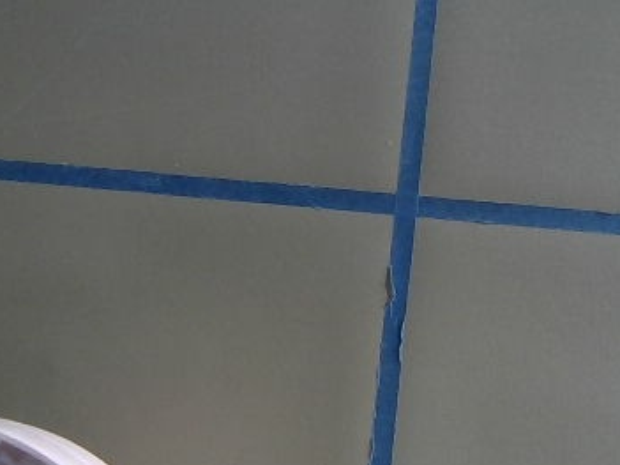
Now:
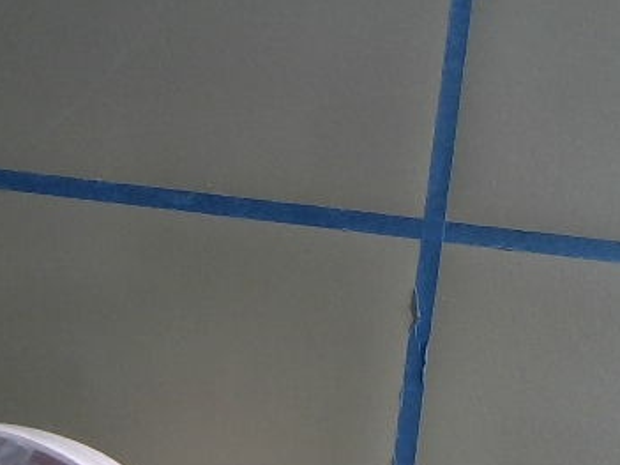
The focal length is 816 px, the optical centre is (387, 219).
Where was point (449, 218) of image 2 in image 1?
[422, 192]
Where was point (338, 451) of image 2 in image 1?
[315, 433]
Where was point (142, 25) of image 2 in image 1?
[103, 4]
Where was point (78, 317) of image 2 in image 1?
[48, 304]
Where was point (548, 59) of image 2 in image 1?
[520, 26]
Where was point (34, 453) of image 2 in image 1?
[0, 443]
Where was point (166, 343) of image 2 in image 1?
[138, 329]
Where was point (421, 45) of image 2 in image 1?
[389, 15]
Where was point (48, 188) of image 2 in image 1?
[13, 174]
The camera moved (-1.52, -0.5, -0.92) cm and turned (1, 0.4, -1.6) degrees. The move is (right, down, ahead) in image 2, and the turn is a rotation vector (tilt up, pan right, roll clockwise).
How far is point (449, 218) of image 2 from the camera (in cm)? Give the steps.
Same point in image 1: (422, 192)
Lens distortion: small
With the camera's turn undone = (422, 192) rotated by (-1, -0.4, 1.6) degrees = (417, 207)
Disparity in x = 417 - 449 = -32 px
Pixels from centre = 417 - 387 = 30 px
Depth = (focal length · move right - pixels from centre · move ahead) / disparity = (816 · (-1.52) - 30 · (-0.92)) / (-32) = (-1240.32 - (-27.6)) / (-32) = -1212.72 / (-32) = 37.9 cm
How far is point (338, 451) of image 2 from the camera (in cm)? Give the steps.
Same point in image 1: (315, 433)
Lens distortion: small
With the camera's turn undone = (315, 433) rotated by (-1, -0.4, 1.6) degrees = (303, 446)
Disparity in x = 303 - 338 = -35 px
Pixels from centre = 303 - 387 = -84 px
Depth = (focal length · move right - pixels from centre · move ahead) / disparity = (816 · (-1.52) - (-84) · (-0.92)) / (-35) = (-1240.32 - 77.28) / (-35) = -1317.6 / (-35) = 37.6 cm
